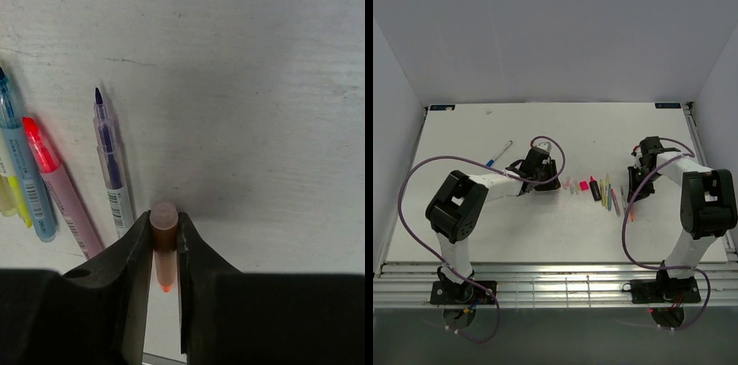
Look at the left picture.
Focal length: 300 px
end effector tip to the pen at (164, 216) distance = 19 mm
